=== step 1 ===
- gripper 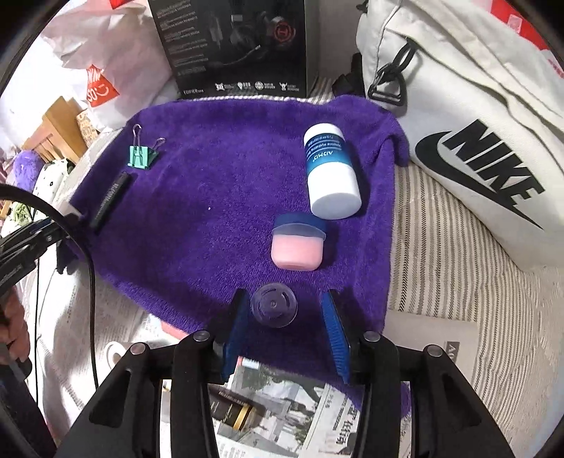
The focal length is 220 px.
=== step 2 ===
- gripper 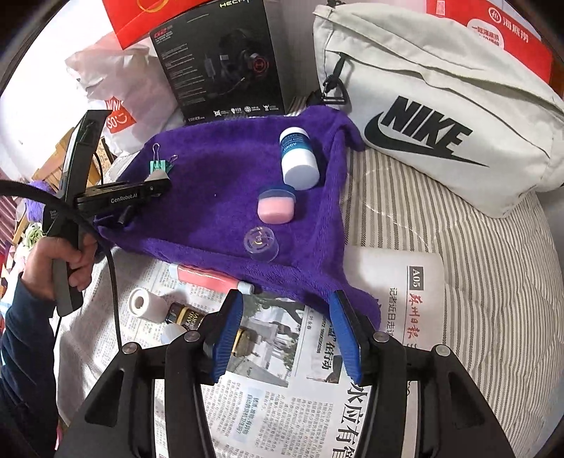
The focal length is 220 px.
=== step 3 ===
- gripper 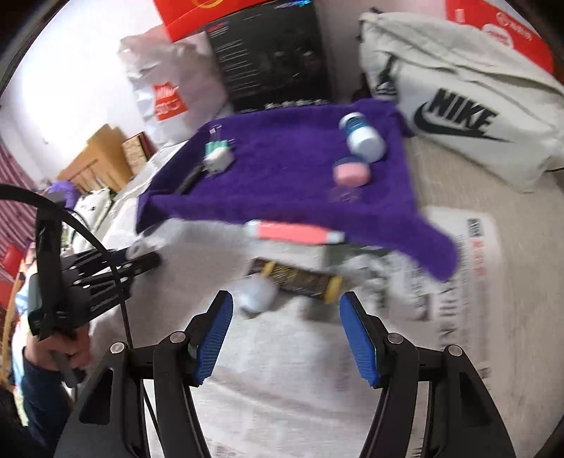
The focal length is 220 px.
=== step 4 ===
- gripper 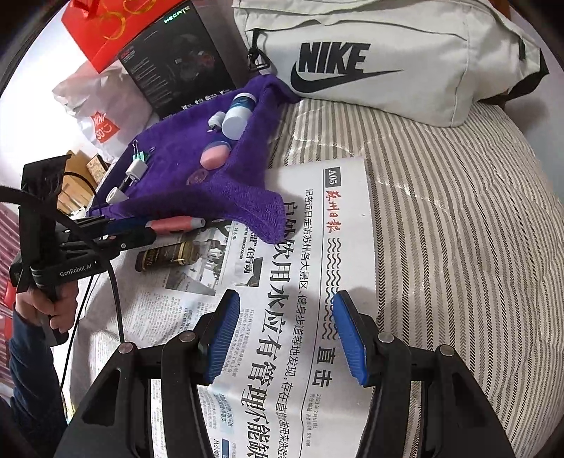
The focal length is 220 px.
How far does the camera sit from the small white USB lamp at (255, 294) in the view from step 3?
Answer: 15 cm, roughly.
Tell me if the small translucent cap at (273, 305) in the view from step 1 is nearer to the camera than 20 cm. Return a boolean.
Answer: True
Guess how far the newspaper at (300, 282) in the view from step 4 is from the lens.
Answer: The newspaper at (300, 282) in the view from step 4 sits about 14 cm away.
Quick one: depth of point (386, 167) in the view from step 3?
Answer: 22 cm.
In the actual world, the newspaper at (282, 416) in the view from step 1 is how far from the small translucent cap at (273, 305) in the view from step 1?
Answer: It comes to 8 cm.
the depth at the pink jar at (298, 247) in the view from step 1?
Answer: About 13 cm from the camera.
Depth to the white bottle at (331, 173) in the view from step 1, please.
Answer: Roughly 14 cm from the viewpoint.
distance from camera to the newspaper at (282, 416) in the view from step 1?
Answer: Estimated at 11 cm.
